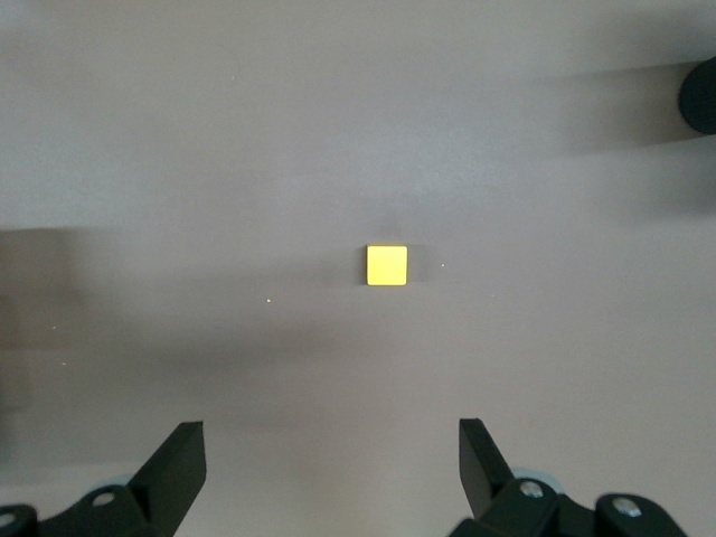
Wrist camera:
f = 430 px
Query: Estimate the camera's range to the surface at <650, 192>. (Unit: centimetres) A rough figure will do. Reply in plain English.
Result: Close to 58 cm.
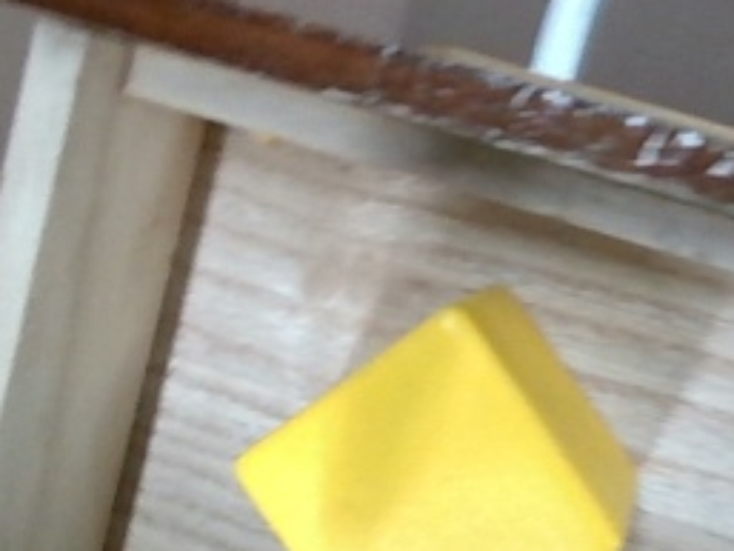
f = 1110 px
Query: Estimate the camera's range to the surface at <198, 278>. (Unit: centimetres) A rough figure will do. Reply in plain English.
Result: Close to 24 cm.
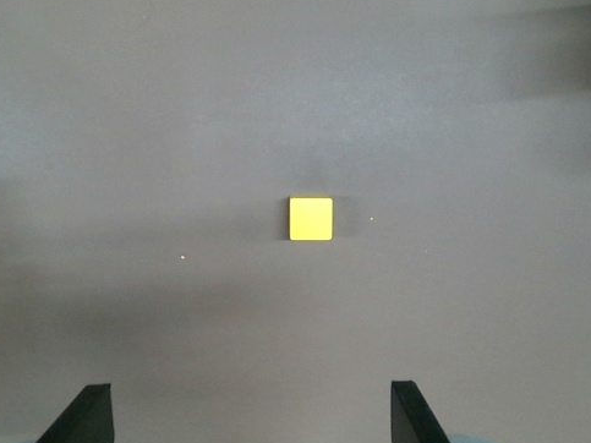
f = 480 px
Query: Estimate the camera's range to the surface at <556, 185>. (Unit: centimetres) A rough figure will do. Reply in plain English.
Result: Close to 60 cm.
